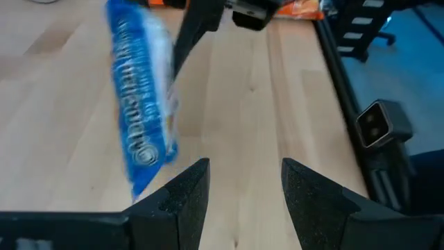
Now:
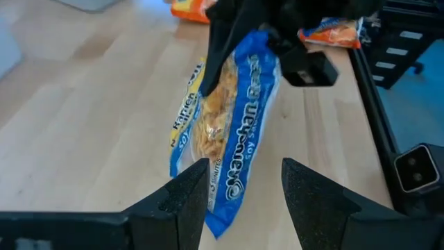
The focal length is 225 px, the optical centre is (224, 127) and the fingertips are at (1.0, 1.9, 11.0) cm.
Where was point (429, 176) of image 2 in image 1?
[383, 128]
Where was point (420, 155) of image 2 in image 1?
[375, 112]
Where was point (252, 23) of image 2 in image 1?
out of view
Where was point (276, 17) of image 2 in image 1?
out of view
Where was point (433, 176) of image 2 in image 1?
[386, 129]
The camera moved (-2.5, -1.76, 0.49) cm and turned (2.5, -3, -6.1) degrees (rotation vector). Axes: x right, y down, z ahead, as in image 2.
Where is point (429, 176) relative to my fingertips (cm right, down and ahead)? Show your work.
Same point in image 1: (383, 128)
Lens distortion: small
With the camera's turn undone = (383, 128) rotated by (-2.5, 3, 6.1) degrees = (400, 156)
Parallax in x = 400 - 429 = -29 px
Pixels from centre = 400 - 224 = 176 px
Depth = (focal length * move right - pixels from centre * move ahead) / parallax = (225 * (-2.5) - 176 * 0.49) / (-29) = (-562.5 - 86.24) / (-29) = -648.74 / (-29) = 22.4 cm
Right of the camera ~ 20.7 cm
Down from the camera ~ 4.9 cm
From the fingertips = (right, down, depth) - fingertips = (20.7, 4.9, 22.4) - (1.0, 1.9, 11.0) = (19.7, 3.0, 11.4) cm
Between the fingers? no
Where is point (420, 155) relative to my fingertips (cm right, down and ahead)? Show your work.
Same point in image 1: (375, 112)
Lens distortion: small
With the camera's turn undone = (375, 112) rotated by (-2.5, 3, 6.1) degrees = (393, 139)
Parallax in x = 393 - 420 = -27 px
Pixels from centre = 393 - 224 = 169 px
Depth = (focal length * move right - pixels from centre * move ahead) / parallax = (225 * (-2.5) - 169 * 0.49) / (-27) = (-562.5 - 82.81) / (-27) = -645.31 / (-27) = 23.9 cm
Right of the camera ~ 21.1 cm
Down from the camera ~ 3.1 cm
From the fingertips = (right, down, depth) - fingertips = (21.1, 3.1, 23.9) - (1.0, 1.9, 11.0) = (20.1, 1.2, 12.9) cm
Between the fingers? no
